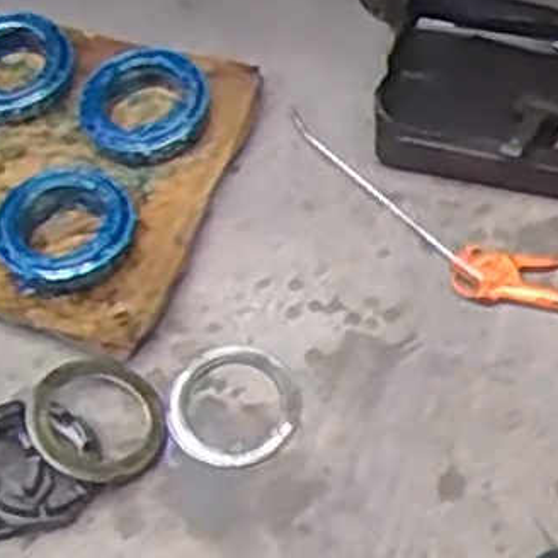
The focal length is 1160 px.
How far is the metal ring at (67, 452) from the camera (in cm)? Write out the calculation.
Edge pixels: (25, 422), (166, 422)
Real size ≈ 12.8 cm
Size in the image = 166 − 25 = 141 px
Distance from the camera = focal length × real size ÷ size in the image = 1160 × 12.8 ÷ 141 = 105.3 cm
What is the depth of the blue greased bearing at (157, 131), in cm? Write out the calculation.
Edge pixels: (78, 106), (209, 105)
Real size ≈ 14.2 cm
Size in the image = √((209 − 78)² + (106 − 105)²) = 131 px
Distance from the camera = focal length × real size ÷ size in the image = 1160 × 14.2 ÷ 131 = 125.7 cm
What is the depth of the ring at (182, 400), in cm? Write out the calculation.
Edge pixels: (168, 406), (301, 406)
Real size ≈ 12.5 cm
Size in the image = 301 − 168 = 133 px
Distance from the camera = focal length × real size ÷ size in the image = 1160 × 12.5 ÷ 133 = 109.0 cm
